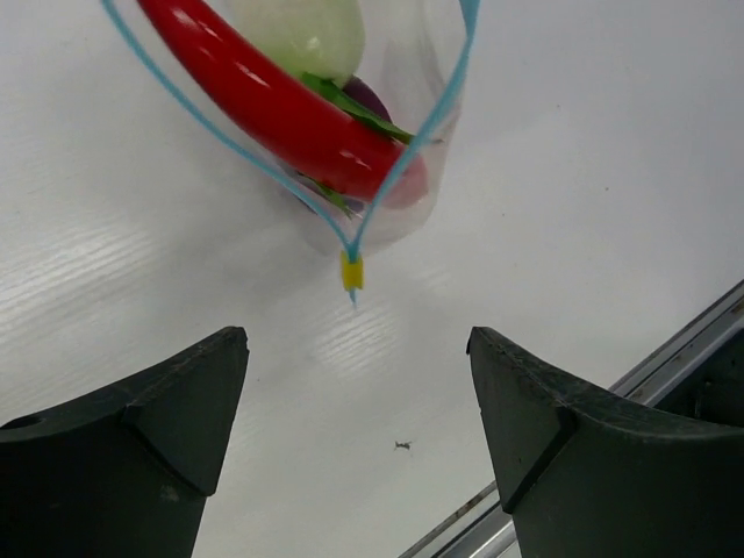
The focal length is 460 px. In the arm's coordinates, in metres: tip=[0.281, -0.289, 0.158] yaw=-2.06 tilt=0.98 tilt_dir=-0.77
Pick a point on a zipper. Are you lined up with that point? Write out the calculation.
Zipper: at (409, 161)
Going straight down, the gripper lands at: (278, 320)
Error right in the image ≈ 0.033 m
Error up in the image ≈ 0.068 m
Image right, in the arm's axes = (cos(yaw), sin(yaw)) = (cos(-2.06), sin(-2.06)) = (-0.470, -0.883)
Image up, in the arm's axes = (-sin(yaw), cos(yaw)) = (0.883, -0.470)
Move = error right * image right + error up * image up = 0.033 * (-0.470, -0.883) + 0.068 * (0.883, -0.470) = (0.045, -0.061) m
New position = tip + move = (0.281, -0.289) + (0.045, -0.061) = (0.326, -0.350) m
Length of the move = sqrt(0.045^2 + (-0.061)^2) = 0.076 m
Lined up (within 0.02 m)? 0.076 >= 0.02, so no
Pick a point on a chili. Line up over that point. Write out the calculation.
Chili: at (273, 107)
Going straight down, the gripper lands at: (278, 320)
Error right in the image ≈ -0.025 m
Error up in the image ≈ 0.075 m
Image right, in the arm's axes = (cos(yaw), sin(yaw)) = (cos(-2.06), sin(-2.06)) = (-0.470, -0.883)
Image up, in the arm's axes = (-sin(yaw), cos(yaw)) = (0.883, -0.470)
Move = error right * image right + error up * image up = -0.025 * (-0.470, -0.883) + 0.075 * (0.883, -0.470) = (0.078, -0.013) m
New position = tip + move = (0.281, -0.289) + (0.078, -0.013) = (0.359, -0.302) m
Length of the move = sqrt(0.078^2 + (-0.013)^2) = 0.079 m
Lined up before the move (within 0.02 m)? 0.079 >= 0.02, so no
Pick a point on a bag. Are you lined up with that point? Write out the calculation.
Bag: at (424, 70)
Going straight down, the gripper lands at: (278, 320)
Error right in the image ≈ 0.102 m
Error up in the image ≈ 0.173 m
Image right, in the arm's axes = (cos(yaw), sin(yaw)) = (cos(-2.06), sin(-2.06)) = (-0.470, -0.883)
Image up, in the arm's axes = (-sin(yaw), cos(yaw)) = (0.883, -0.470)
Move = error right * image right + error up * image up = 0.102 * (-0.470, -0.883) + 0.173 * (0.883, -0.470) = (0.105, -0.171) m
New position = tip + move = (0.281, -0.289) + (0.105, -0.171) = (0.386, -0.460) m
Length of the move = sqrt(0.105^2 + (-0.171)^2) = 0.201 m
Lined up (within 0.02 m)? 0.201 >= 0.02, so no
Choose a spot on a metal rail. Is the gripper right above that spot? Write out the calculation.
Metal rail: at (651, 384)
Going straight down, the gripper lands at: (278, 320)
Error right in the image ≈ 0.330 m
Error up in the image ≈ -0.066 m
Image right, in the arm's axes = (cos(yaw), sin(yaw)) = (cos(-2.06), sin(-2.06)) = (-0.470, -0.883)
Image up, in the arm's axes = (-sin(yaw), cos(yaw)) = (0.883, -0.470)
Move = error right * image right + error up * image up = 0.330 * (-0.470, -0.883) + (-0.066) * (0.883, -0.470) = (-0.213, -0.260) m
New position = tip + move = (0.281, -0.289) + (-0.213, -0.260) = (0.068, -0.549) m
Length of the move = sqrt((-0.213)^2 + (-0.260)^2) = 0.336 m
Lined up (within 0.02 m)? 0.336 >= 0.02, so no
